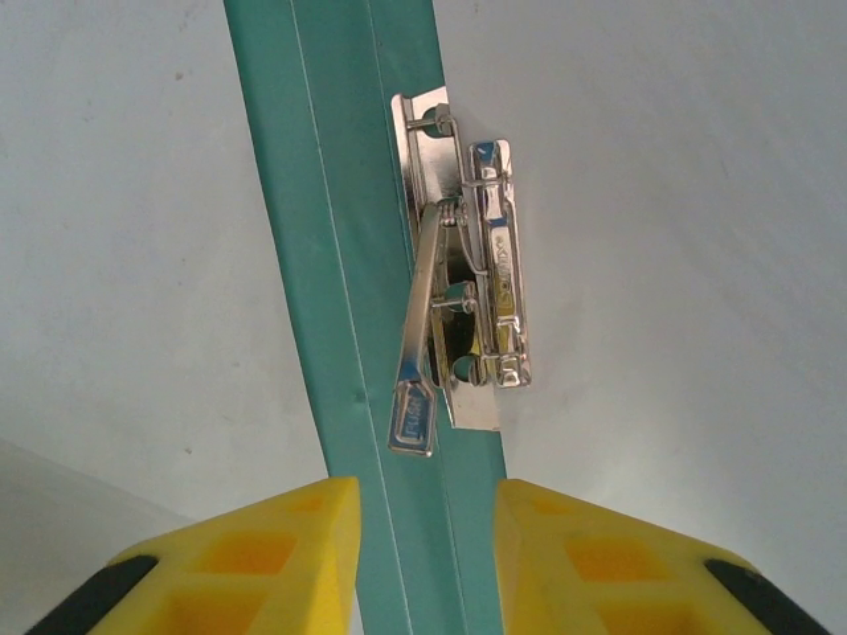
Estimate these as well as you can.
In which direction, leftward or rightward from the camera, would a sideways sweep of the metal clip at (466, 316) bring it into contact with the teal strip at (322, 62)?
leftward
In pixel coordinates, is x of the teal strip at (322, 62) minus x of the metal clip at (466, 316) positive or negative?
negative
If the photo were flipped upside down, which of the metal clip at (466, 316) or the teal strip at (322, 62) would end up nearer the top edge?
the metal clip
